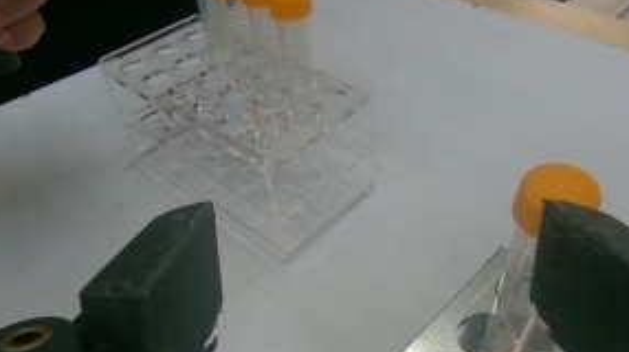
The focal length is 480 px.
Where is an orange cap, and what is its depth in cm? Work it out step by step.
Position in the image: (555, 181)
Endpoints: (513, 211), (589, 176)
Apparent size = √((589 - 513)² + (211 - 176)²) = 84 px
Actual size ≈ 2.1 cm
Depth = focal length · actual size / apparent size = 480 · 2.1 / 84 = 12.0 cm
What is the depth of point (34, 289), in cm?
27.0
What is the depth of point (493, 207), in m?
0.295
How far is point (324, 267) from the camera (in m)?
0.272
